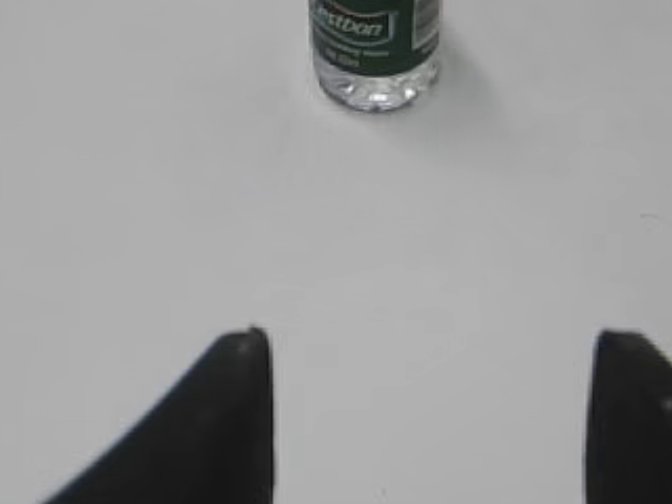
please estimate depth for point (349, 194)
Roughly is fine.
That's 0.43m.

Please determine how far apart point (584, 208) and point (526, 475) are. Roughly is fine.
About 0.12m apart.

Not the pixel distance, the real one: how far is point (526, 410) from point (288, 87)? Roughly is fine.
It comes to 0.18m.

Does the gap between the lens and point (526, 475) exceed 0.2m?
Yes.

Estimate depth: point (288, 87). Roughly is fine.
Around 0.46m.

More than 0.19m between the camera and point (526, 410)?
Yes.

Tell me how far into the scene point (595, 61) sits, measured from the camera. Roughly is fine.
I'd say 0.47m.

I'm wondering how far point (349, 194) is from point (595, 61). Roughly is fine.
Approximately 0.14m.

